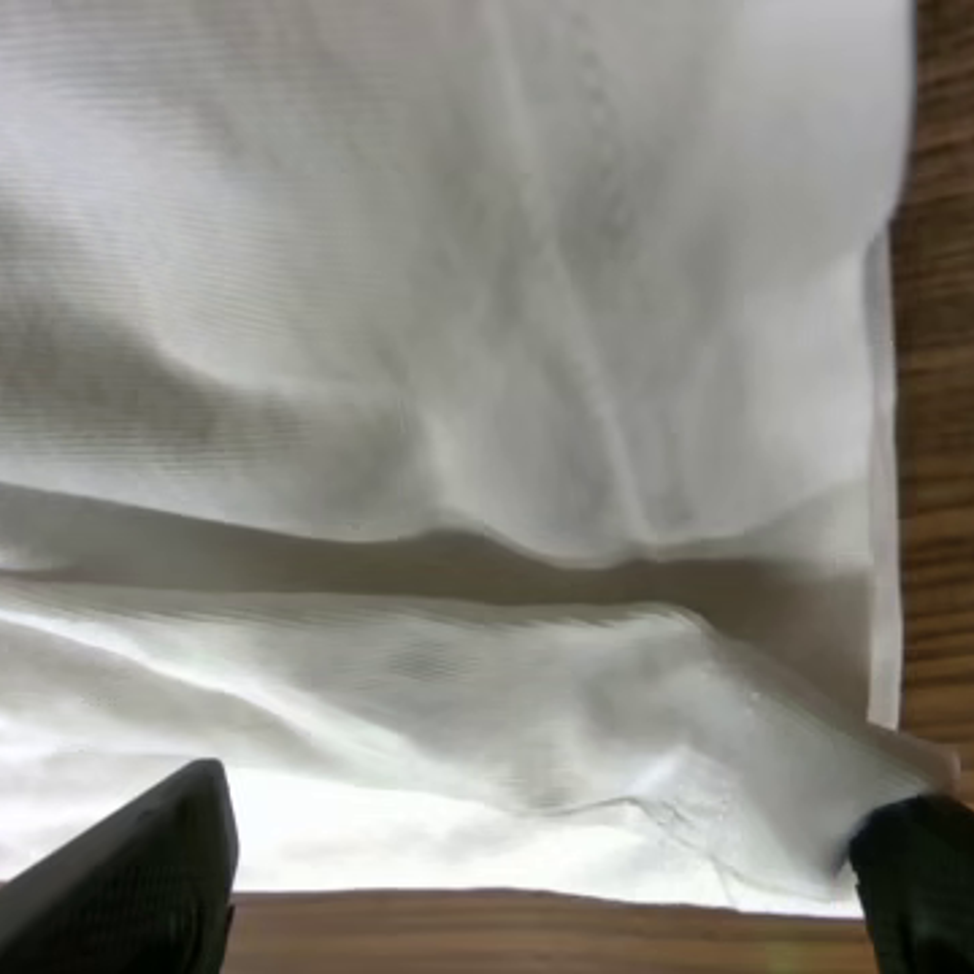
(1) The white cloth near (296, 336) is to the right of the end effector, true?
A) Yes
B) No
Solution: B) No
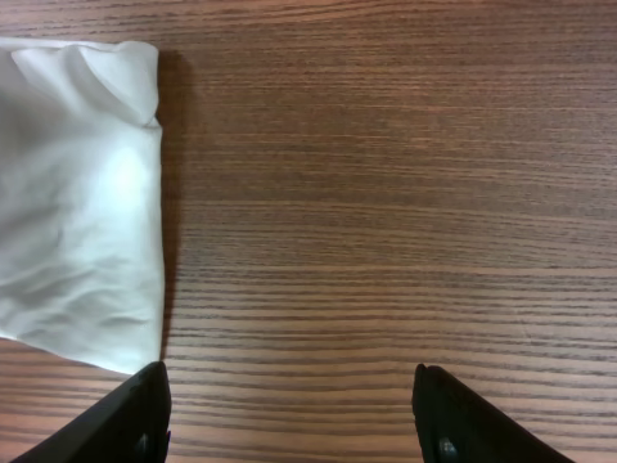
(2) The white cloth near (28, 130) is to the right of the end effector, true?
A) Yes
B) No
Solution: B) No
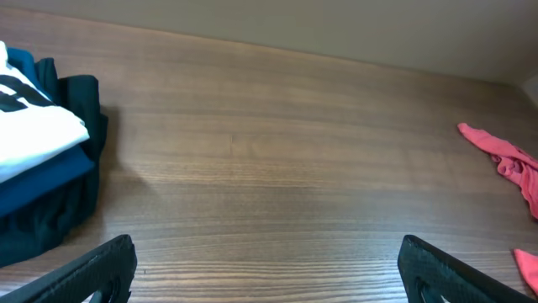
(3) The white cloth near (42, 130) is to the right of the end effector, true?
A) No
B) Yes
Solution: A) No
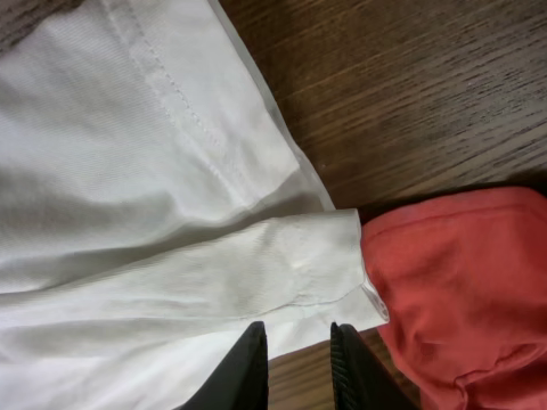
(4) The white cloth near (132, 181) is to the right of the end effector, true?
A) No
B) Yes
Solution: A) No
